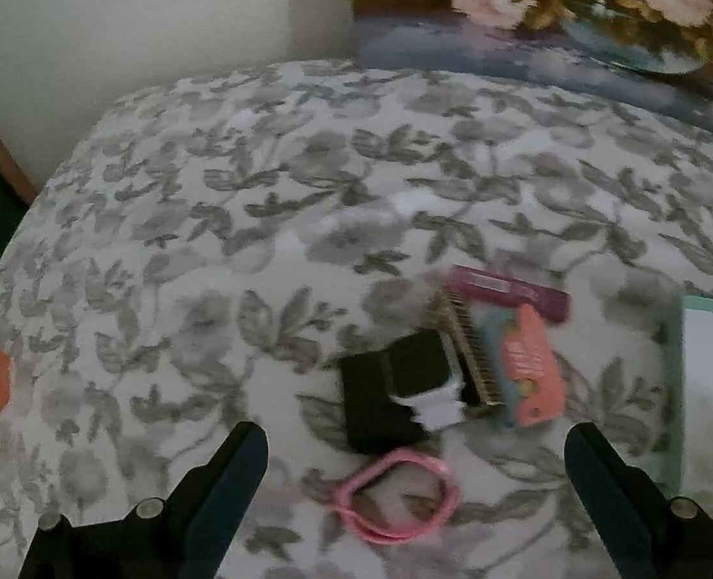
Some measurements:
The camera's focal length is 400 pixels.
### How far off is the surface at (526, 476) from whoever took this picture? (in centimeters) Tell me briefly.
18.8cm, roughly.

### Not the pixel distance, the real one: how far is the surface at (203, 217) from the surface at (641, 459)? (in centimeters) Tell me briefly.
Roughly 38.9cm.

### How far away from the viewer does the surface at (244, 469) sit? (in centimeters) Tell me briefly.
Around 9.7cm.

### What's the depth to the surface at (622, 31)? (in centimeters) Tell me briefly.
Estimated at 27.4cm.

